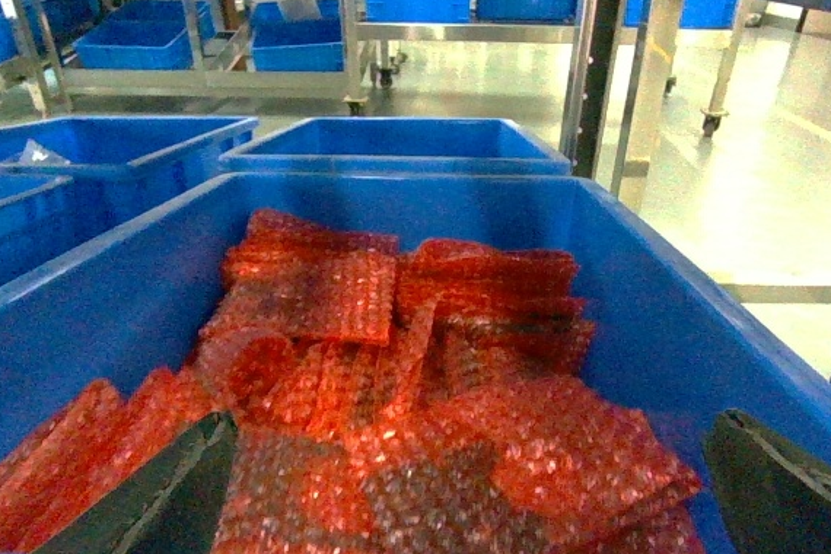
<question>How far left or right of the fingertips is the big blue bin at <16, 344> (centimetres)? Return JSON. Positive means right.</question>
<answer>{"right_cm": -19.4}</answer>
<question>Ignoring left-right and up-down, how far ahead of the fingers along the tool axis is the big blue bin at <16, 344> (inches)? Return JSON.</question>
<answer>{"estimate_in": 5.7}</answer>
